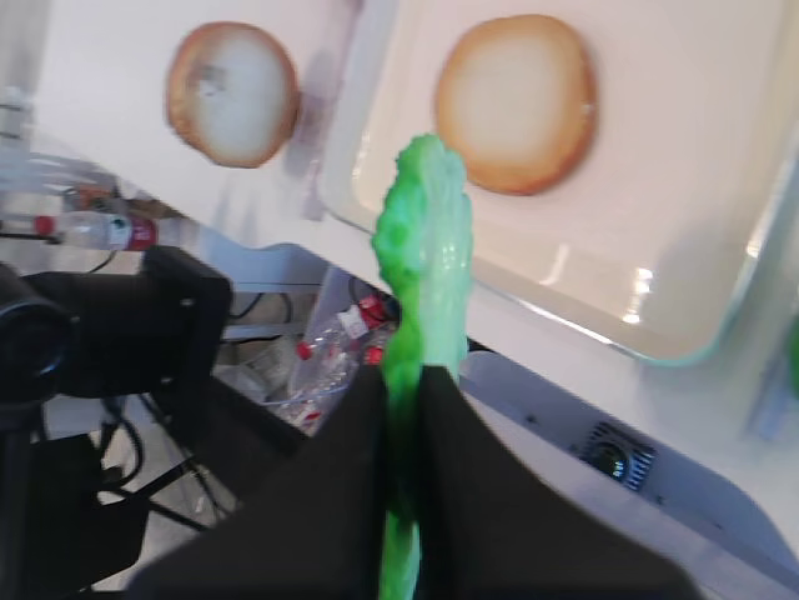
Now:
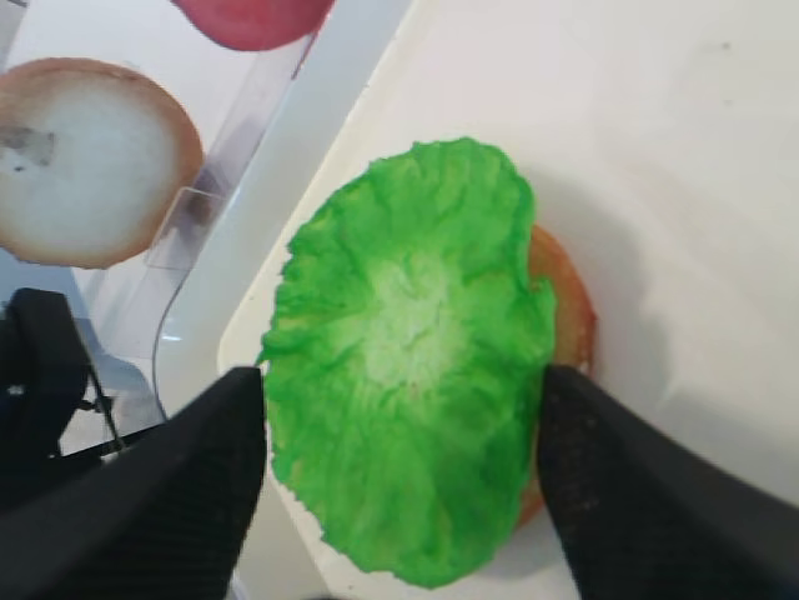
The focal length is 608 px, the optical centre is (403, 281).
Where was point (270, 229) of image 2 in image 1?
[368, 101]
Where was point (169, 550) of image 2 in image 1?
on the gripper
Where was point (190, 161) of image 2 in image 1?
[292, 85]
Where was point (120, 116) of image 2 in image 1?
[255, 55]
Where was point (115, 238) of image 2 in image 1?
[260, 143]
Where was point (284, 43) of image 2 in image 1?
out of view
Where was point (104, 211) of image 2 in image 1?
[253, 123]
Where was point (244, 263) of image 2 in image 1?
[356, 127]
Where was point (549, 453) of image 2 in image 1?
on the gripper
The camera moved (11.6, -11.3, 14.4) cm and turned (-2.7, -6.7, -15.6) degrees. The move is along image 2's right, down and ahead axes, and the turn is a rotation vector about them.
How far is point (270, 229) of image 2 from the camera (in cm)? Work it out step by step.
Match in image 1: (368, 101)
Lens distortion: small
With the camera's turn undone = (368, 101) rotated by (2.7, 6.7, 15.6) degrees = (493, 76)
Disparity in x = 493 − 270 = 223 px
Pixels from centre = 493 − 403 = 90 px
Depth = (focal length × move right − pixels from centre × move ahead) / disparity = (608 × 11.6 − 90 × 14.4) / 223 = (7052.8 − 1296) / 223 = 5756.8 / 223 = 25.8 cm
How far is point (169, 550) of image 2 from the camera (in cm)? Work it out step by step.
Match in image 1: it moves with the camera, so can't triangulate
Depth ≈ 7.6 cm
